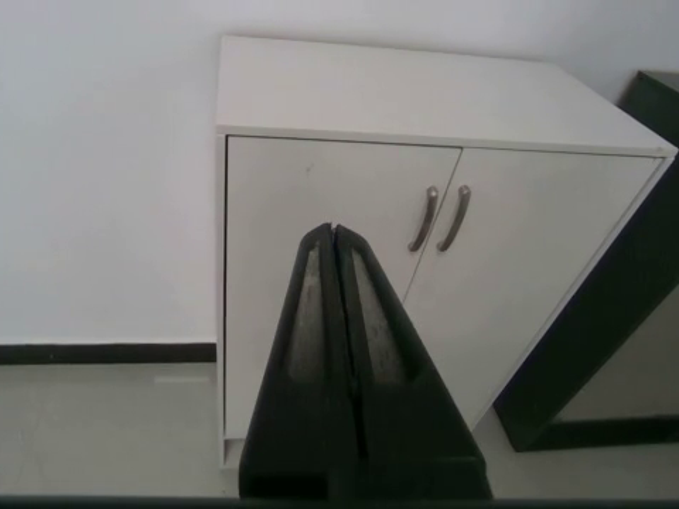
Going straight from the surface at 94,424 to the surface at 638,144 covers 99 centimeters.
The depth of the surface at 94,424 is 88 centimeters.
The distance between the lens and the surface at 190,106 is 65 centimeters.
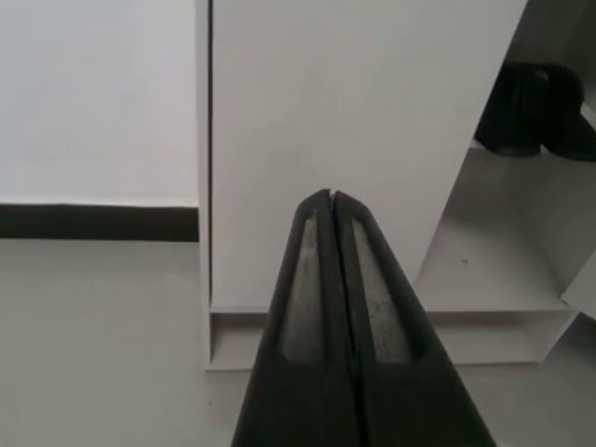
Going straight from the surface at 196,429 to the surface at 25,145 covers 44 centimeters.
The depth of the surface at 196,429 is 60 centimeters.
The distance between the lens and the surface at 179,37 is 62 centimeters.
